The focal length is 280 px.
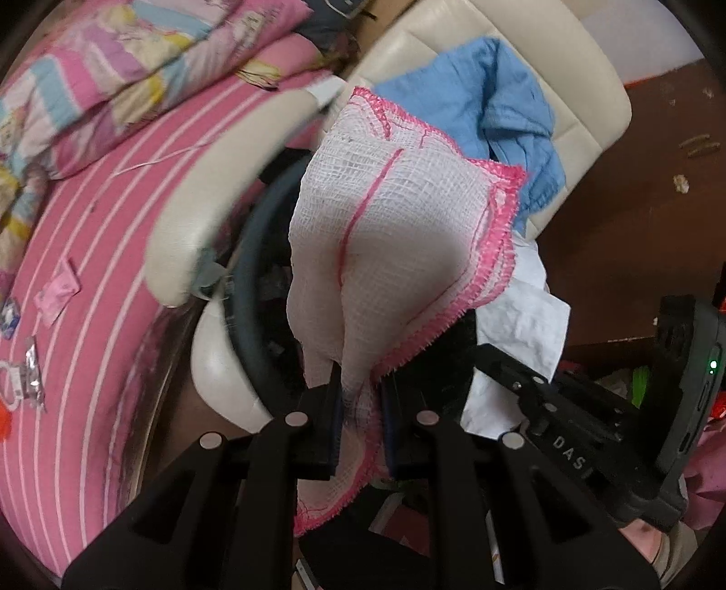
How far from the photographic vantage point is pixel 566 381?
142 mm

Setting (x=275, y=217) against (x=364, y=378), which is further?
(x=275, y=217)

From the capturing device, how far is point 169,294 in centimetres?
25.3

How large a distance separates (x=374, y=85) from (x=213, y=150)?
11.26 inches

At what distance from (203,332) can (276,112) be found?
351mm

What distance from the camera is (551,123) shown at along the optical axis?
0.260 meters

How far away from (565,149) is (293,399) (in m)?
0.624

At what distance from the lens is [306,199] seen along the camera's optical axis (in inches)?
3.82

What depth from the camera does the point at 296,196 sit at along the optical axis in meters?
0.181

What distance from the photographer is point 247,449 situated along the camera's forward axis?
6.7 centimetres

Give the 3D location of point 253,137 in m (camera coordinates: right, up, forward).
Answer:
(-0.123, 0.181, 0.267)

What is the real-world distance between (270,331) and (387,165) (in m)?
0.120

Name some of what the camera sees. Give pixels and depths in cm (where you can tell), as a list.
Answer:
- folded quilt (91, 73)
- black round trash bin (245, 291): 15.8 cm
- pink striped bed (91, 272)
- tissue (522, 327): 14.4 cm
- cream chair (581, 73)

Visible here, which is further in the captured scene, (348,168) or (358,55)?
(358,55)

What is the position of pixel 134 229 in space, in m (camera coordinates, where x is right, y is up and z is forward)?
(-0.392, 0.114, 0.357)

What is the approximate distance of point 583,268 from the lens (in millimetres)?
479

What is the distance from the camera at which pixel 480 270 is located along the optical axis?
0.298 ft

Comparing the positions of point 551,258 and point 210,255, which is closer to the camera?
point 210,255
